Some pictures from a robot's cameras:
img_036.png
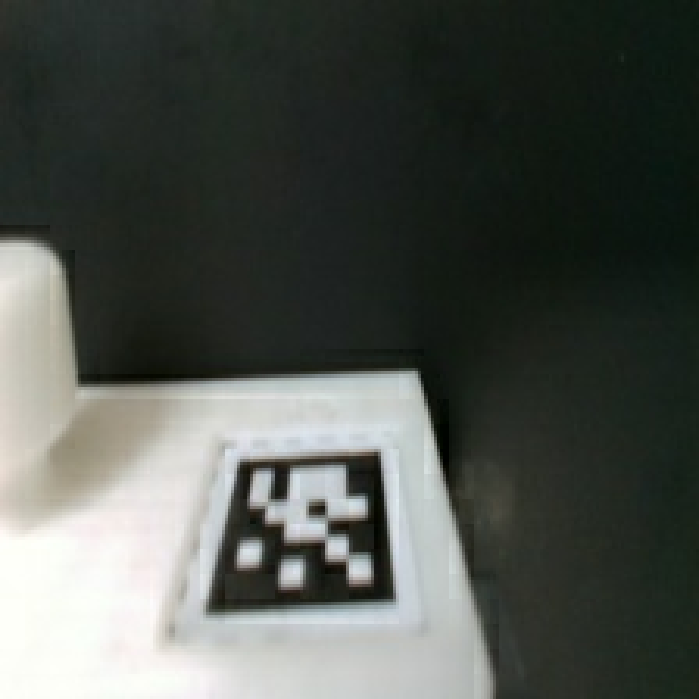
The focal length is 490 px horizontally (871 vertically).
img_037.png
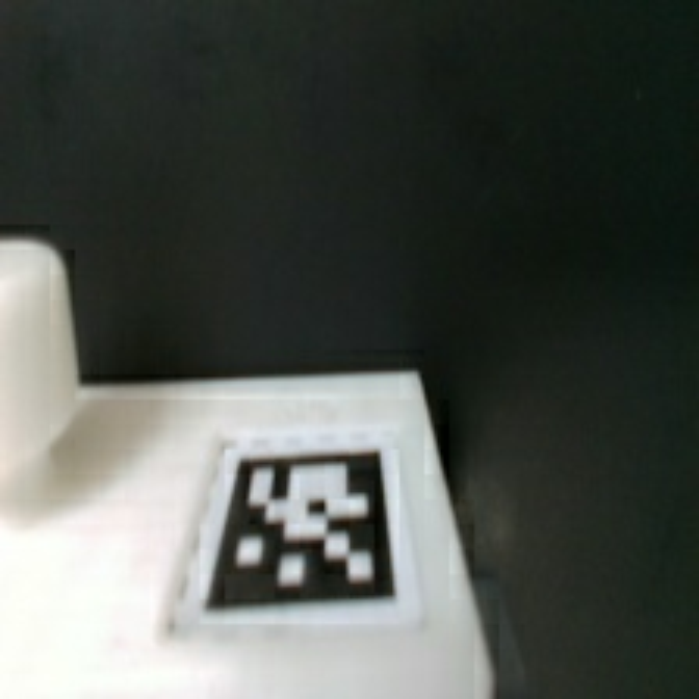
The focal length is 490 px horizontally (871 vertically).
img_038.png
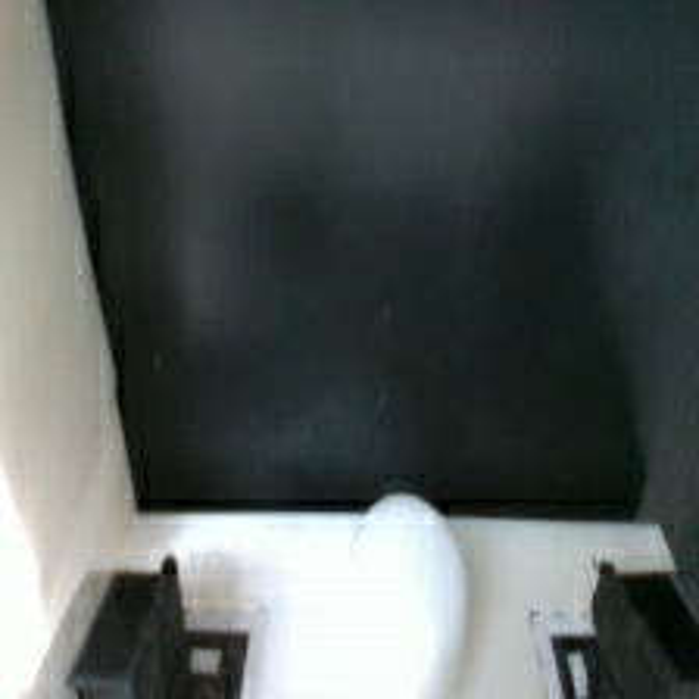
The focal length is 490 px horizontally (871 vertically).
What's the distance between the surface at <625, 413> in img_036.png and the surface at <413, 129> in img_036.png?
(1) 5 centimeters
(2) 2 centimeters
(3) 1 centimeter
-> 1
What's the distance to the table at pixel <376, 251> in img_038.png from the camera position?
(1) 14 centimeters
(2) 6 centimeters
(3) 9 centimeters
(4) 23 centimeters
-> 3
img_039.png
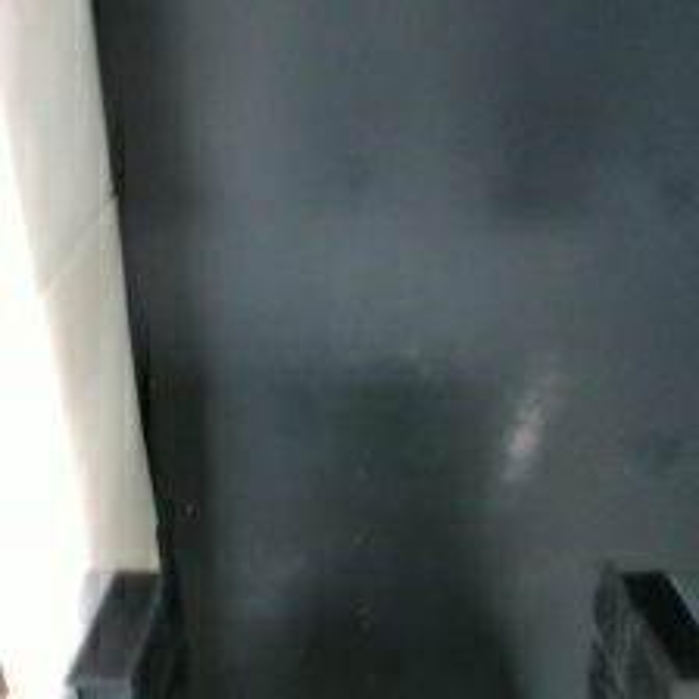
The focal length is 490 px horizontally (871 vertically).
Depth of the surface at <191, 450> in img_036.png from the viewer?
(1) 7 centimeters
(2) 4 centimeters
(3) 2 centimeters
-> 1
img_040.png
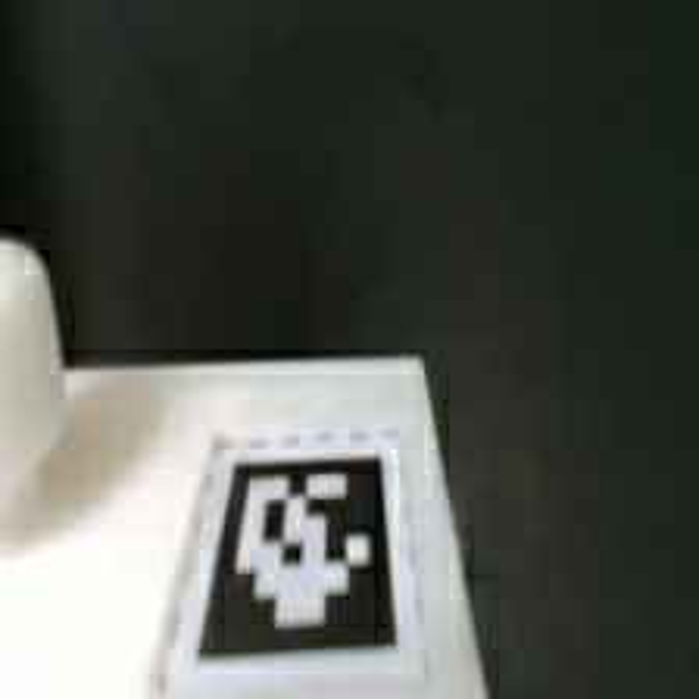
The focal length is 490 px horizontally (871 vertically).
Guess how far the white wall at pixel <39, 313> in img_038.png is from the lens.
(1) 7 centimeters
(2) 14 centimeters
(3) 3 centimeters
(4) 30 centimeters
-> 1
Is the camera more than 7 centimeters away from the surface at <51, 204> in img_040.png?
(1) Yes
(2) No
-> 1
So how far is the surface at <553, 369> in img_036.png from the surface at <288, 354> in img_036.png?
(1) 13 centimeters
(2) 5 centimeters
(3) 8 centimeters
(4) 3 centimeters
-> 2
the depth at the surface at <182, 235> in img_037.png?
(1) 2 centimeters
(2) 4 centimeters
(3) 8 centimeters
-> 3
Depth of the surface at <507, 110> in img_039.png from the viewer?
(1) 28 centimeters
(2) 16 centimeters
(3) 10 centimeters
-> 3
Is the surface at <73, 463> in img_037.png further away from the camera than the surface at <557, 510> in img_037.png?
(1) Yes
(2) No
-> 2
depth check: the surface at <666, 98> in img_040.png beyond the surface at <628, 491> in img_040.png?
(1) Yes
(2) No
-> 2
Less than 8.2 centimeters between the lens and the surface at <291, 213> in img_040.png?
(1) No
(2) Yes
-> 1
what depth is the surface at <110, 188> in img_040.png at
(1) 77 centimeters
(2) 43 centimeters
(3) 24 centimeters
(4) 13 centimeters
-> 4
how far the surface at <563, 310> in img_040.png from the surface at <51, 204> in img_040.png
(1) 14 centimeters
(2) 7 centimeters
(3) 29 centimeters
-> 1
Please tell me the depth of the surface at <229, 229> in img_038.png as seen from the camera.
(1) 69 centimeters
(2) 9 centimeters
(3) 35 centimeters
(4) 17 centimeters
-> 2
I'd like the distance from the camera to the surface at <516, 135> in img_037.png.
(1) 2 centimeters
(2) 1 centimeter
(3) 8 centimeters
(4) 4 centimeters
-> 3
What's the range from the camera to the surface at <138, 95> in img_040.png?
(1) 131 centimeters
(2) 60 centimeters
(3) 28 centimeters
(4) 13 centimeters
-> 4
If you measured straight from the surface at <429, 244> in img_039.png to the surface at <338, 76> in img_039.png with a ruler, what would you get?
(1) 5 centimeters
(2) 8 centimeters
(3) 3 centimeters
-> 3
